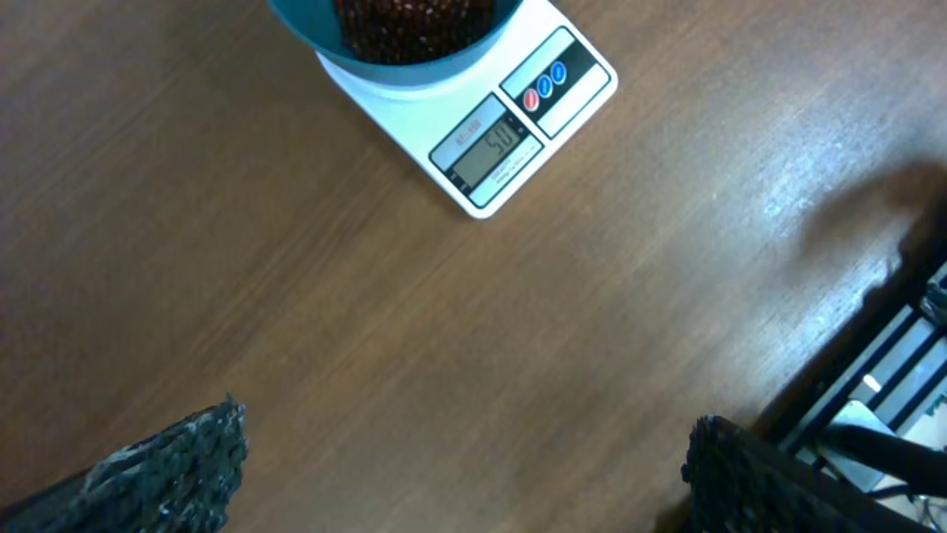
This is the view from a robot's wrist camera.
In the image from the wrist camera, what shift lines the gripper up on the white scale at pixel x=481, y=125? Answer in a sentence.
You point straight at the white scale at pixel x=481, y=125 after moving 0.5 centimetres to the right and 1.1 centimetres up.
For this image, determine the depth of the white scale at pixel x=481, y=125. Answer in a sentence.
Along the camera's viewing axis, the white scale at pixel x=481, y=125 is 34.8 centimetres out.
